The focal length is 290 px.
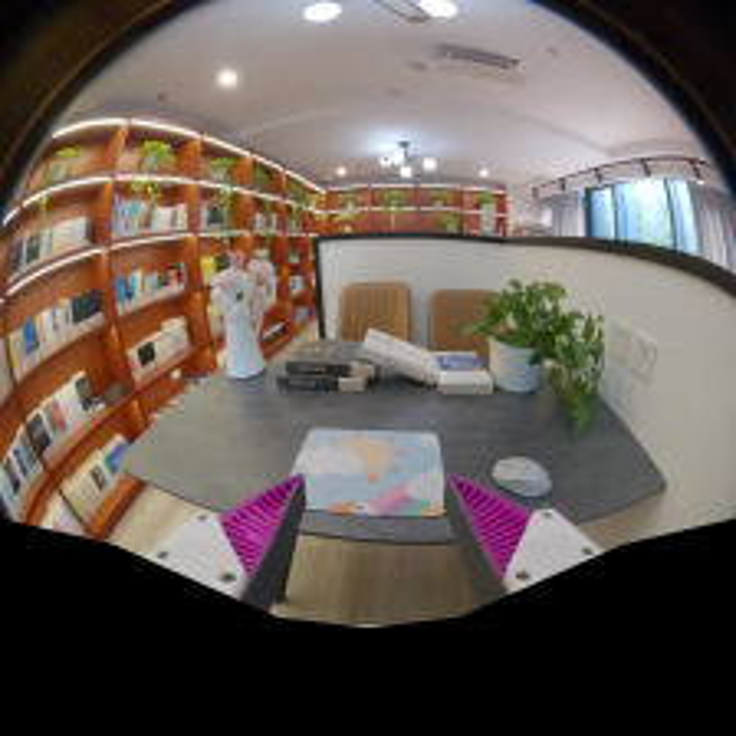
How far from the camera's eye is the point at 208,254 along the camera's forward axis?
205.4 cm

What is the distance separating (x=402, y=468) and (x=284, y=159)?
372.2 cm

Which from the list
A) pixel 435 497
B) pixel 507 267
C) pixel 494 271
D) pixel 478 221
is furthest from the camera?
pixel 478 221

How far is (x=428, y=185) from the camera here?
403.7cm

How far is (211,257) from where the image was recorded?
205.4 centimetres

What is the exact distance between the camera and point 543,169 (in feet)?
8.009

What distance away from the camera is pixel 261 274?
0.686 metres

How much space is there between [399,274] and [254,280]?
1115 mm

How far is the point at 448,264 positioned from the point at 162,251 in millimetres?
2018

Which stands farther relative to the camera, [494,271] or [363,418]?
[494,271]

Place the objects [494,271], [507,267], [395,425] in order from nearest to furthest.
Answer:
1. [395,425]
2. [507,267]
3. [494,271]

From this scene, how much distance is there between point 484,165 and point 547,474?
13.450 feet

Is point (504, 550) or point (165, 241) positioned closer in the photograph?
point (504, 550)

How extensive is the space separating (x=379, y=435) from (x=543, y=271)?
39.02 inches

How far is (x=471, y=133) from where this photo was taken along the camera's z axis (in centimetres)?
190.3

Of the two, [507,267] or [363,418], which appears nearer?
[363,418]

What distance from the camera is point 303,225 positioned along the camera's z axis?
12.614ft

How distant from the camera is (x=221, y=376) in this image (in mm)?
822

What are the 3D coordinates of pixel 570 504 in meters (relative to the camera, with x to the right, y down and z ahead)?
(0.319, 0.218, 0.329)

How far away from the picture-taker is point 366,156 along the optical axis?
9.589 feet

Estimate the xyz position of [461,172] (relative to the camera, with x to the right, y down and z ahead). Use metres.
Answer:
(1.417, -2.970, 3.467)

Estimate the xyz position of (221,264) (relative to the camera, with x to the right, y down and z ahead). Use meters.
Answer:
(-1.301, -0.910, 2.193)

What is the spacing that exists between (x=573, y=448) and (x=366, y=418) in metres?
0.445
